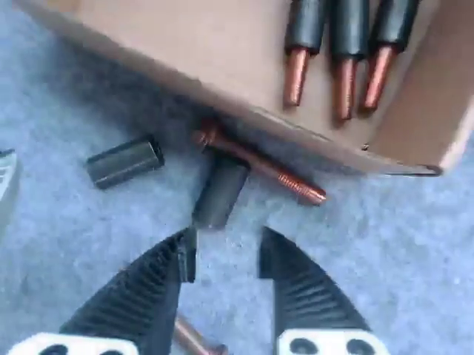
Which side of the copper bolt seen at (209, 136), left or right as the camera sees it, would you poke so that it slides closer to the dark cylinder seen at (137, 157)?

Right.

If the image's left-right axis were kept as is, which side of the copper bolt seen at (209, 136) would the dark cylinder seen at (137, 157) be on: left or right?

Left.

